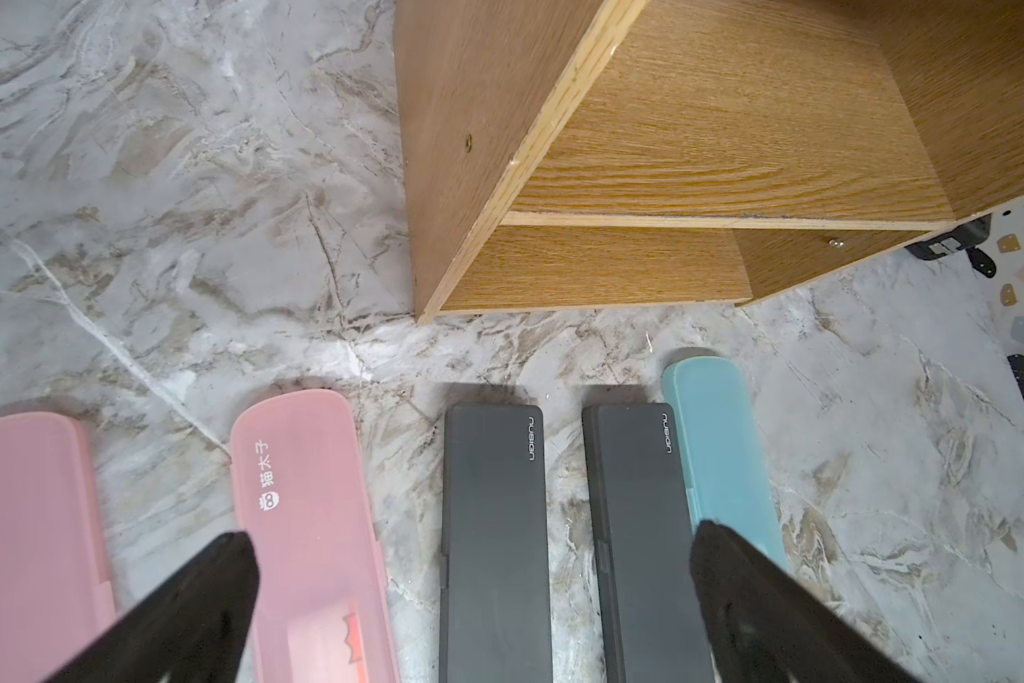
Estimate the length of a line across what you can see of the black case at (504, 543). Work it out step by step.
True size ≈ 6.9 cm
Edge pixels: (442, 543), (546, 543)
Apparent size = 546 - 442 = 104 px
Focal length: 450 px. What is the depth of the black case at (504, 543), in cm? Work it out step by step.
Distance from the camera = focal length × true size / apparent size = 450 × 6.9 / 104 = 29.9 cm
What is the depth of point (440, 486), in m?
0.316
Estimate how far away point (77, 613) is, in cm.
24.2
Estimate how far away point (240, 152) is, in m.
0.344
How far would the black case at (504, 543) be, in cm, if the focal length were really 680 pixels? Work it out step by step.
Distance from the camera = focal length × true size / apparent size = 680 × 6.9 / 104 = 45.1 cm
